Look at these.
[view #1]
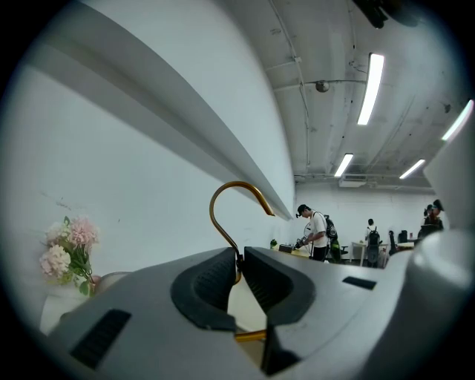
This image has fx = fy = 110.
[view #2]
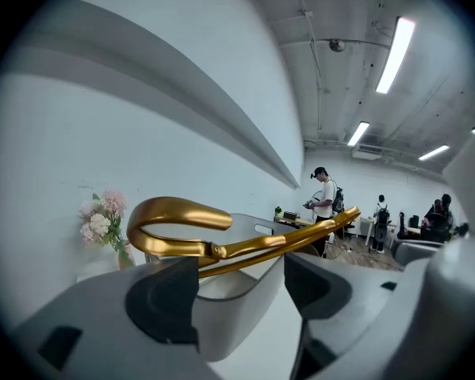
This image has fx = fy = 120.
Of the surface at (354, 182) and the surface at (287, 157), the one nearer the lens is the surface at (287, 157).
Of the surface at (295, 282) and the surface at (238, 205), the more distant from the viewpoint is the surface at (238, 205).
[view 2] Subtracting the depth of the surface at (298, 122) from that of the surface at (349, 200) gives 89.5 cm.
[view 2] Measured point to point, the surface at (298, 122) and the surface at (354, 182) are 310.6 cm apart.
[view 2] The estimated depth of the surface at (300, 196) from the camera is 430.2 cm.
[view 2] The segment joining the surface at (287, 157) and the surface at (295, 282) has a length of 174.2 cm.
